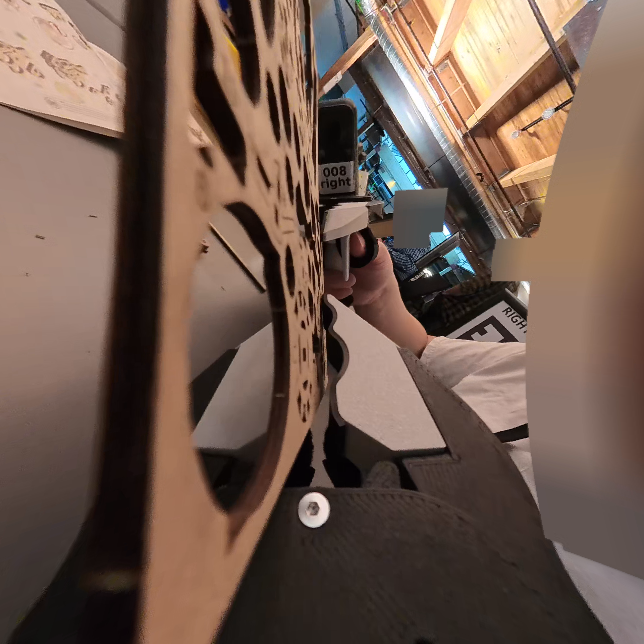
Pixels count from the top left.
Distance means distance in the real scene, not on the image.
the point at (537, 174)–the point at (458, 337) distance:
467.3 centimeters
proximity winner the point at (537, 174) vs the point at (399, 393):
The point at (399, 393)
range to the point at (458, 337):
75.4 centimeters
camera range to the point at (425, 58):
458.9 centimeters
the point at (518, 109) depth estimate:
386.3 centimeters
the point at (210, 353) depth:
17.3 centimeters
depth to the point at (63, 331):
11.3 centimeters
